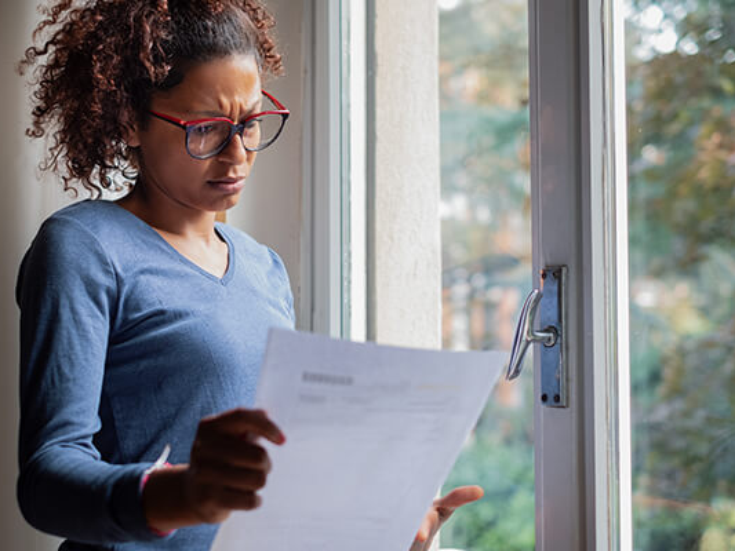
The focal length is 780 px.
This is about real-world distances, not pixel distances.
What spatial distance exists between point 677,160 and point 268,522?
68cm

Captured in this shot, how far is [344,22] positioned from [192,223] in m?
0.73

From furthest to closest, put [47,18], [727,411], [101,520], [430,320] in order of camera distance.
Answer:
1. [430,320]
2. [47,18]
3. [727,411]
4. [101,520]

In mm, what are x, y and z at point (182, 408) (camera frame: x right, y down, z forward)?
(-206, 148, 865)

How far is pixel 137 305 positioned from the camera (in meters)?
0.86

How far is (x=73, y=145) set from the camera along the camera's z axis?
3.35 ft

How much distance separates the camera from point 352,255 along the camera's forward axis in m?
1.54

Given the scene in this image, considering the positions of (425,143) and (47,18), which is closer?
(47,18)

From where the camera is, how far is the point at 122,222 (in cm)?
92

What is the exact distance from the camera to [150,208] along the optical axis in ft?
3.21

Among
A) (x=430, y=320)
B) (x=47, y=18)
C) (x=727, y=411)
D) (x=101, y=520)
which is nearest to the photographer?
(x=101, y=520)

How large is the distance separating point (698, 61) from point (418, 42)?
63cm

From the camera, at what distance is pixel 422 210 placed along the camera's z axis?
4.81 feet

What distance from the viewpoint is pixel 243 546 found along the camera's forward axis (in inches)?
25.1

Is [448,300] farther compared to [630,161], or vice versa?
[448,300]

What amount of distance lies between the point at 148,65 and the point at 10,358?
1.64 feet

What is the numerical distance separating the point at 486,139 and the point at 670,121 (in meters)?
0.35

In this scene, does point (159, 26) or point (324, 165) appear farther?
point (324, 165)

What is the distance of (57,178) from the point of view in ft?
3.92

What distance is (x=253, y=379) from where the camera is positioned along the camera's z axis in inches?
36.6

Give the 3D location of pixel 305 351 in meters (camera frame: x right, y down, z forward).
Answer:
(-0.04, 0.05, 0.54)

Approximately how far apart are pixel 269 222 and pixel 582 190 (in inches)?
26.9

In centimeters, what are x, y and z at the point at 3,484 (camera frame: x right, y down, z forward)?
(-52, 30, 110)
